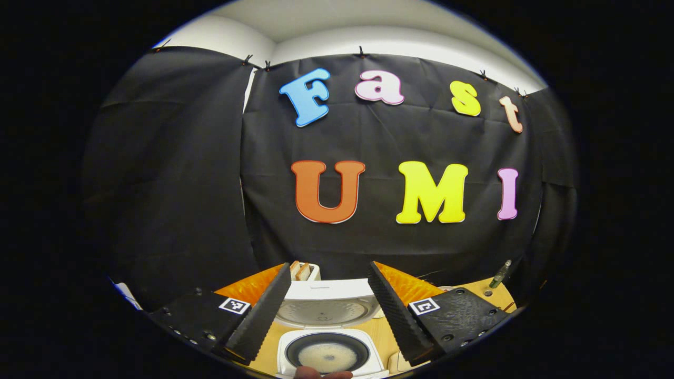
The distance between the lens and the surface at x=328, y=216 is 71.0 cm.
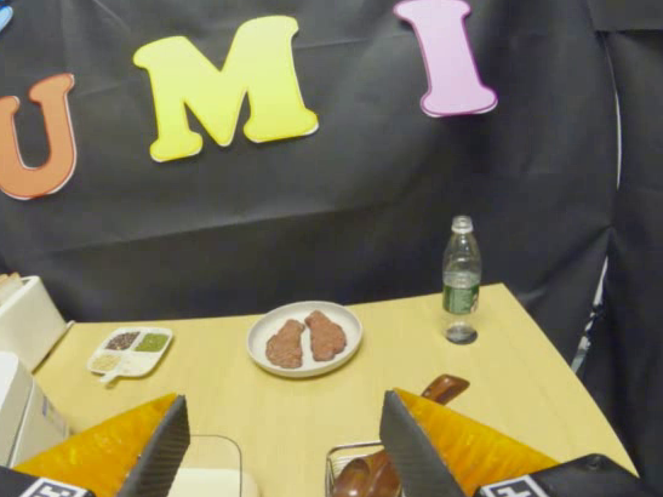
The distance between the lens and the surface at x=184, y=90 is 70.8 cm.
